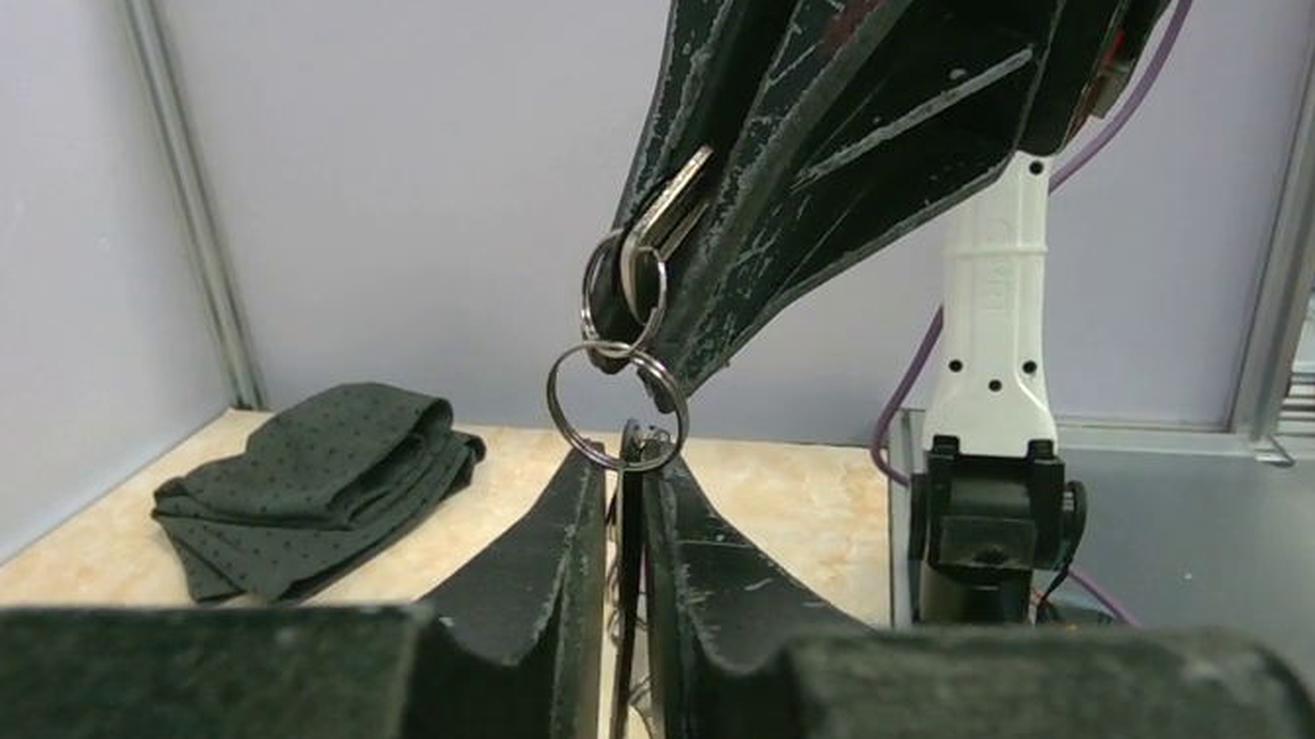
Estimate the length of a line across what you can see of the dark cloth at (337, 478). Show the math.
Physical size ~ 25.1 cm
Edge pixels: (185, 572), (452, 408)
Size in pixels = sqrt((452 - 185)**2 + (572 - 408)**2) = 313 px
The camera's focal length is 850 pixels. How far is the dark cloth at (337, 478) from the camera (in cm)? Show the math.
Depth = focal length * physical size / size in pixels = 850 * 25.1 / 313 = 68.2 cm
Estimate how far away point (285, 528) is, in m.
0.67
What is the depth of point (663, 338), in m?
0.12
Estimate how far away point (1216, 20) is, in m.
0.62
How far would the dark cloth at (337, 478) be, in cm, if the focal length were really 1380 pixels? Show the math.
Depth = focal length * physical size / size in pixels = 1380 * 25.1 / 313 = 110.7 cm
